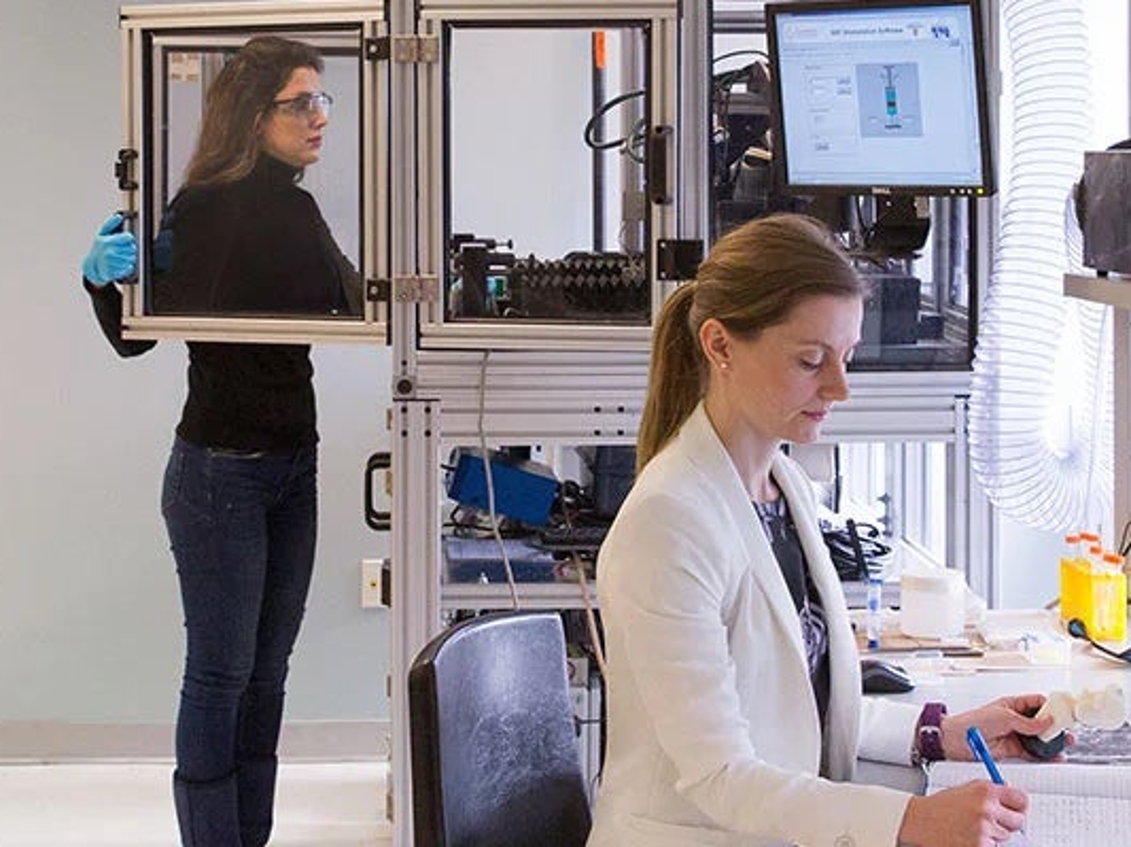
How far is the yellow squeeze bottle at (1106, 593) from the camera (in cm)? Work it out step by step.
Endpoints: (1111, 554), (1105, 644)
True size ≈ 11.9 cm
Size in the image = sqrt((1111 - 1105)^2 + (644 - 554)^2) = 90 px
Focal length ≈ 2270 px
Distance = focal length * true size / size in the image = 2270 * 11.9 / 90 = 300.1 cm
